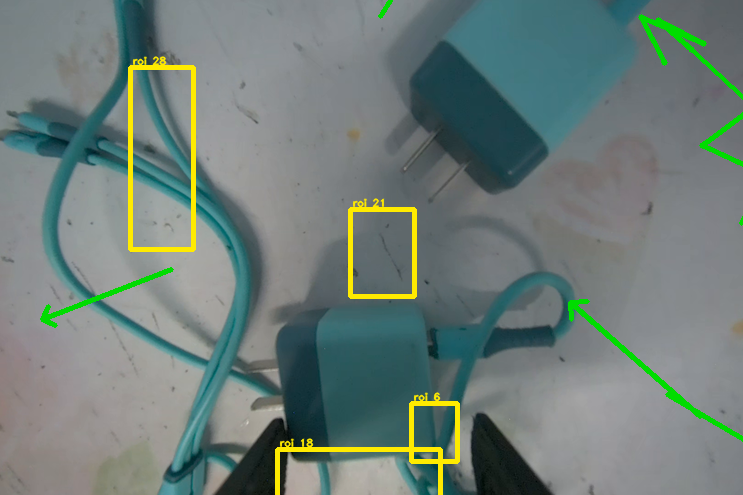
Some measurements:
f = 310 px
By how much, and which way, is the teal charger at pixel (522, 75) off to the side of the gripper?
right: 1.5 in
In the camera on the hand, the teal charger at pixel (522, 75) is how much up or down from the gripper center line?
up: 3.5 in
